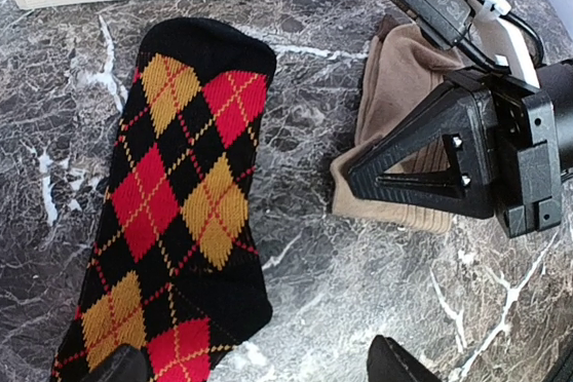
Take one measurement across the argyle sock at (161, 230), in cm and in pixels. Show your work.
Physical span ≈ 8.2 cm
Edge pixels: (101, 213), (259, 258)
Span in the image = √((259 - 101)² + (258 - 213)²) = 164 px
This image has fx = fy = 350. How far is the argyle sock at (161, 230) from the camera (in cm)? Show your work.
Depth = focal length × physical span / span in the image = 350 × 8.2 / 164 = 17.5 cm
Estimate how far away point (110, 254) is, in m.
0.16
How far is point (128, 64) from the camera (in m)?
0.19
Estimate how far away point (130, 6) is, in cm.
20.0
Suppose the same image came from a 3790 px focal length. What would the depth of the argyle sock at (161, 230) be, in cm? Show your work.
Depth = focal length × physical span / span in the image = 3790 × 8.2 / 164 = 189.5 cm
